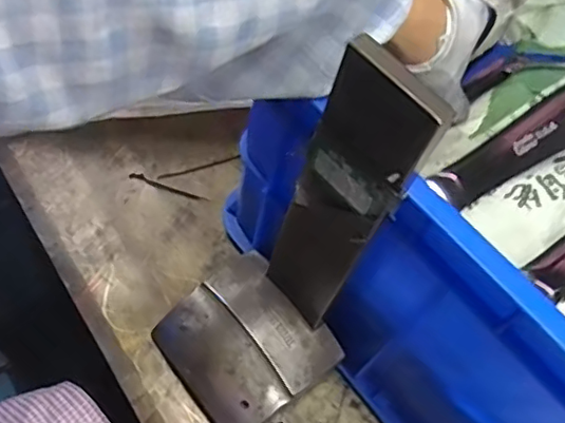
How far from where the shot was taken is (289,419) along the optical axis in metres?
0.421

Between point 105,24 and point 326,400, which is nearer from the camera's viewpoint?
point 105,24

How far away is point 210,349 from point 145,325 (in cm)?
6.9

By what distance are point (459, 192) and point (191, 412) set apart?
227 millimetres

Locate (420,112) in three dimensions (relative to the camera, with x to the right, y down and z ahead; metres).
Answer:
(0.049, -0.036, 0.230)

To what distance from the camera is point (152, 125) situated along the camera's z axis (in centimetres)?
51.5

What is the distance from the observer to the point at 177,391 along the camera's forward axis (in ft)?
1.362

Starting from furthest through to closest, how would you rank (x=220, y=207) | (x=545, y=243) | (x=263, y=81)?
(x=220, y=207) > (x=545, y=243) > (x=263, y=81)

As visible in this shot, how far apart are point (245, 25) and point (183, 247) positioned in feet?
0.844

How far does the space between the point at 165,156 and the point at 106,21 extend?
29.7 centimetres

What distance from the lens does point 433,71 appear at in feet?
1.154

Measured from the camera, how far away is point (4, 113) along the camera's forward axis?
20.8 cm

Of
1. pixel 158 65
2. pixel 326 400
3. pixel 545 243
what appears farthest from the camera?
pixel 326 400

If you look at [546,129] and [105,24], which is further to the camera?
[546,129]

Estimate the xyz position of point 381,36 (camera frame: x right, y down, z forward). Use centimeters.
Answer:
(4.3, -7.7, 27.7)

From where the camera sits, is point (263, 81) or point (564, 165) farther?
point (564, 165)

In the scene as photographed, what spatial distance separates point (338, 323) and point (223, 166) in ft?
0.577

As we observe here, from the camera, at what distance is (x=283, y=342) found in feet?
1.307

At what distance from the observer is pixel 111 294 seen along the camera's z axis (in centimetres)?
44.4

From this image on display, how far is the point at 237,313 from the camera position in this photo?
1.340ft

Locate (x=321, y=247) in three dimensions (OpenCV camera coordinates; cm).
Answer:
(2.0, 1.9, 32.9)

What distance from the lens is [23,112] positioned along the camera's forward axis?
0.214 meters

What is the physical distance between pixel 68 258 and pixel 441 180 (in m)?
0.276
